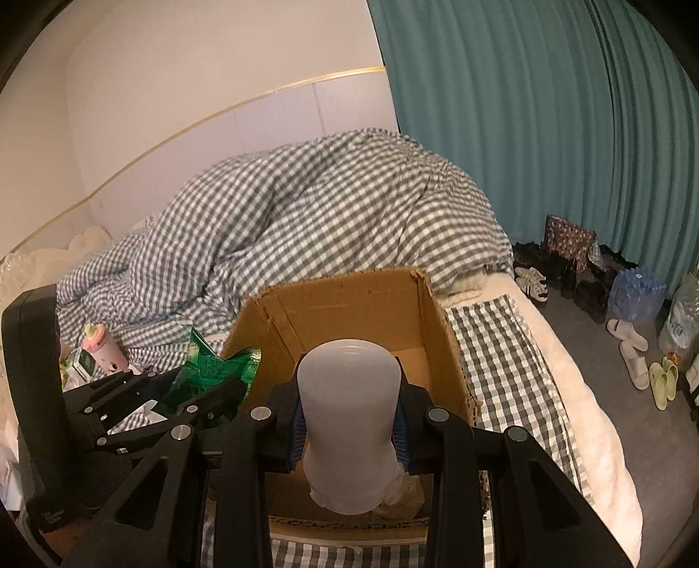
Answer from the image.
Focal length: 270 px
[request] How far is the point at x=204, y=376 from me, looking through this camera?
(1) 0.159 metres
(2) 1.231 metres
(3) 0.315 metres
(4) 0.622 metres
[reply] 1
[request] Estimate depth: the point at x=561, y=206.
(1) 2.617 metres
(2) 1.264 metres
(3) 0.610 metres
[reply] 2
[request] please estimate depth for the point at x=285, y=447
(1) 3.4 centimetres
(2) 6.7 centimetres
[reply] 2
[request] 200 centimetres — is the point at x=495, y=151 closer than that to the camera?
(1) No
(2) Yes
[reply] 2
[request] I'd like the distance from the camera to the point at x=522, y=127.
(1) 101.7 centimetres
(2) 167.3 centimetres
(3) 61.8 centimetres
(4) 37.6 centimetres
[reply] 1
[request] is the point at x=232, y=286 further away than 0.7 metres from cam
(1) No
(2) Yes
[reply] 1
